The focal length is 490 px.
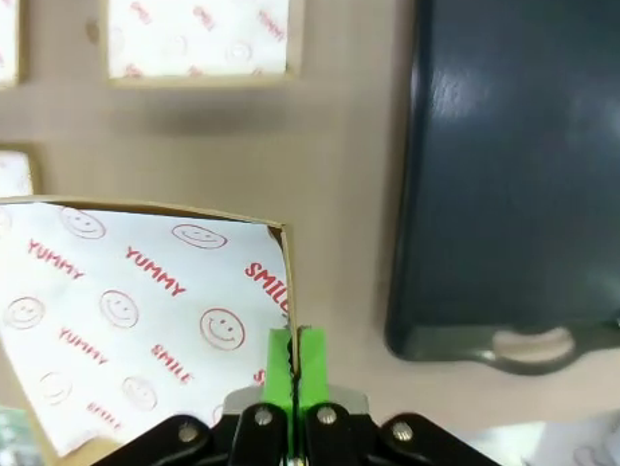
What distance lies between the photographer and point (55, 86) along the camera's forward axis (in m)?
0.315

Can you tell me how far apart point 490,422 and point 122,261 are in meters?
0.420

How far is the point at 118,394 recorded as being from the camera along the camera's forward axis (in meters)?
0.155

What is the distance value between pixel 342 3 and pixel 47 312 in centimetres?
26.9

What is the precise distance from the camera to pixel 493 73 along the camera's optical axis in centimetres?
32.2

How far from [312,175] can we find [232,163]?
0.187 ft

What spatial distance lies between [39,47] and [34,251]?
249 mm

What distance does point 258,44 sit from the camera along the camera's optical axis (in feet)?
1.006

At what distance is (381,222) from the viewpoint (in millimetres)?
360

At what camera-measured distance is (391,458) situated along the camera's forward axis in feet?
0.314

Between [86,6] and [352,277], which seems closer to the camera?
[86,6]

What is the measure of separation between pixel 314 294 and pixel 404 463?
285 millimetres

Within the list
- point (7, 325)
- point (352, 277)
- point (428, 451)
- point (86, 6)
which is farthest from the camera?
point (352, 277)

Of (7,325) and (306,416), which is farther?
(7,325)

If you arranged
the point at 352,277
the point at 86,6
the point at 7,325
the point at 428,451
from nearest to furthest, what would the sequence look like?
the point at 428,451 < the point at 7,325 < the point at 86,6 < the point at 352,277

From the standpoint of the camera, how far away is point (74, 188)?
0.342 metres

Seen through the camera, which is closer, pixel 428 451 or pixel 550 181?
pixel 428 451

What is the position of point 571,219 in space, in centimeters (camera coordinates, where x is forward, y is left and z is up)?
(36.3, -21.6, 1.1)

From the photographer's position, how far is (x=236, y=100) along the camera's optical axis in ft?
1.066

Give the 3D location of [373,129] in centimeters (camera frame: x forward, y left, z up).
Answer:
(33.8, -4.5, 7.3)

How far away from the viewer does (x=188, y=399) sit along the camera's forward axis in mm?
155

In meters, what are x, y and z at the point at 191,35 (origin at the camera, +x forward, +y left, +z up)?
(0.306, 0.080, 0.134)

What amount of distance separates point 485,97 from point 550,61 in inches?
2.47
